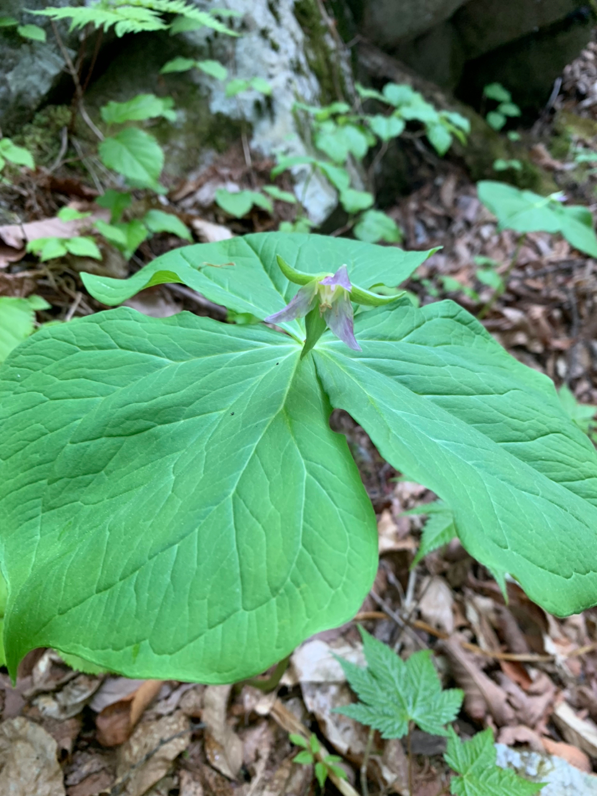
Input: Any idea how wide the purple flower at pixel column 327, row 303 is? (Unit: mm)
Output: roughly 32 mm
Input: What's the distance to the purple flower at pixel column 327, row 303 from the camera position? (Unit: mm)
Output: roughly 212 mm
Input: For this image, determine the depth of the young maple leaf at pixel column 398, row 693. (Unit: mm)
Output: roughly 303 mm
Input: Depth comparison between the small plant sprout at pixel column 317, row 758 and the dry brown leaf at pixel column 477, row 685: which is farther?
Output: the dry brown leaf
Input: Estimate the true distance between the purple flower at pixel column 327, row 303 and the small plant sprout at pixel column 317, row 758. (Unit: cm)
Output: roughly 26.2 cm
